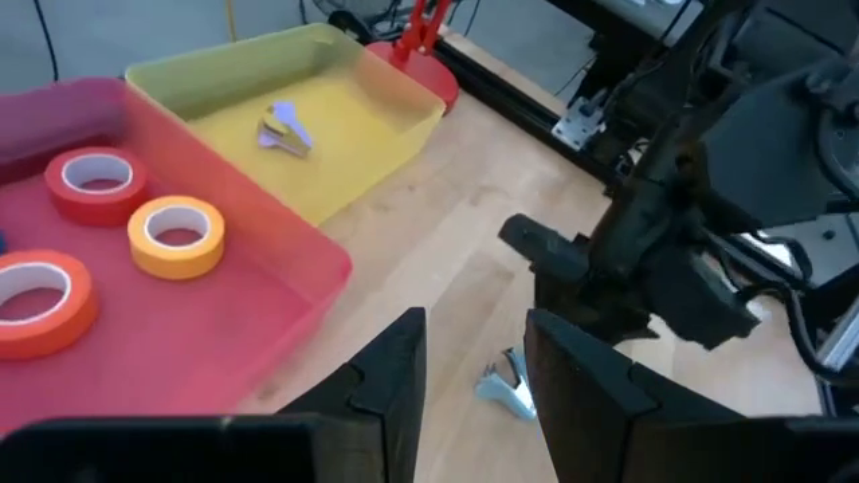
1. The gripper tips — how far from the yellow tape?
10.7 in
